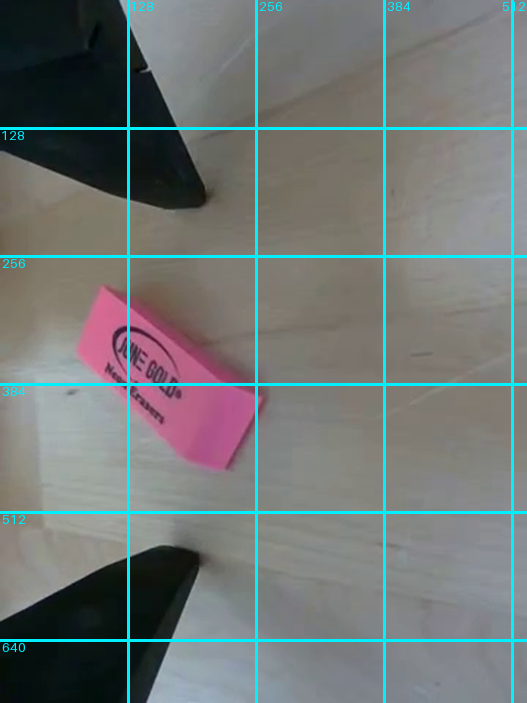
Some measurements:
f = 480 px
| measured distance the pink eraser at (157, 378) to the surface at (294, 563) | 1.9 inches |
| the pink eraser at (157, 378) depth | 4.1 inches |
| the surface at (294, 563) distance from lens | 3.7 inches |
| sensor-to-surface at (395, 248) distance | 3.2 inches |
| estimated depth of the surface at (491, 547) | 2.9 inches |
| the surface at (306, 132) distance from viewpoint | 3.6 inches |
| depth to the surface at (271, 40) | 3.7 inches |
